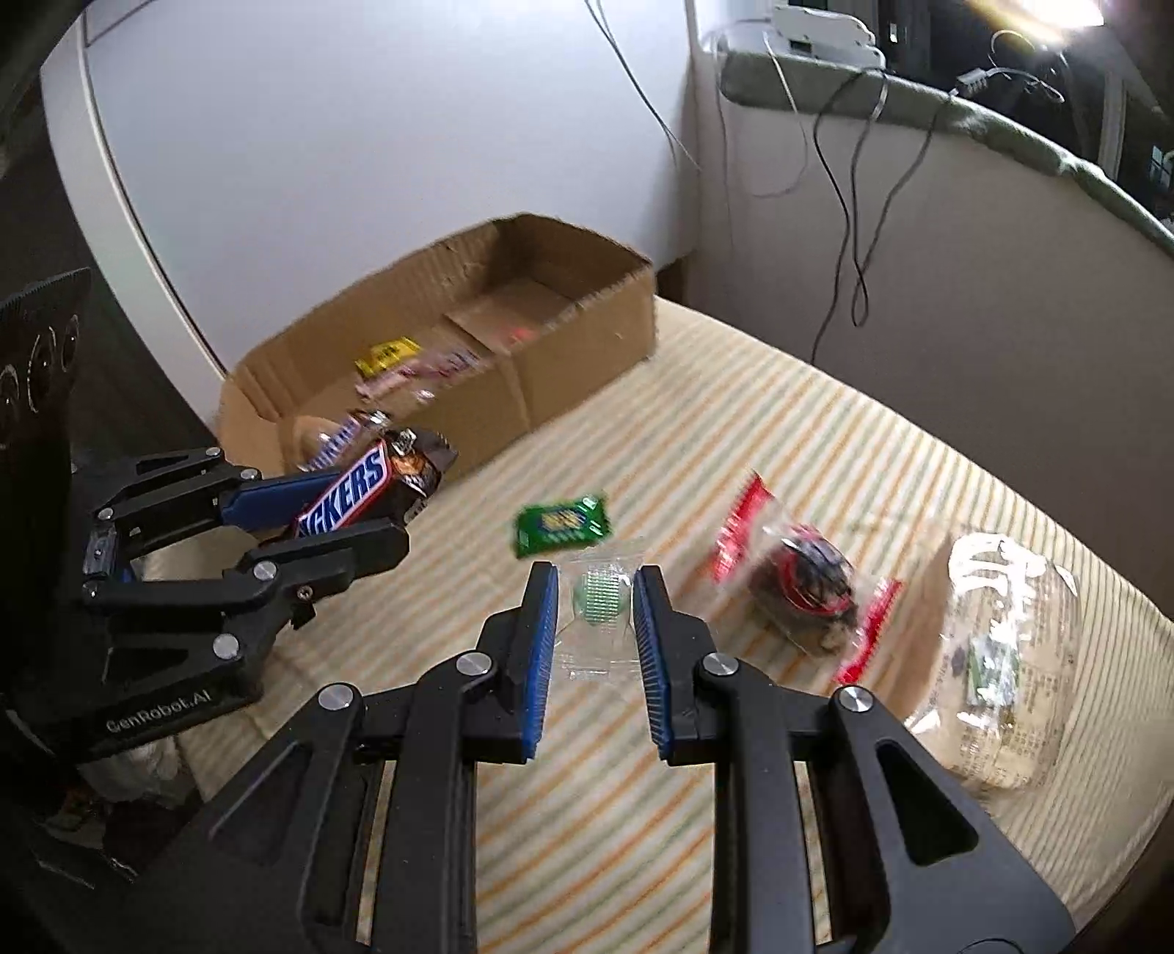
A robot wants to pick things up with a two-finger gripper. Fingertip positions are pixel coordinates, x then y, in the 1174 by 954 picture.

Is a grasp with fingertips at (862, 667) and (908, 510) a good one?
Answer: No

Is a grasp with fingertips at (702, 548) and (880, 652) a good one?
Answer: Yes

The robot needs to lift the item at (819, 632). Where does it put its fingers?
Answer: [[708, 539], [884, 643]]

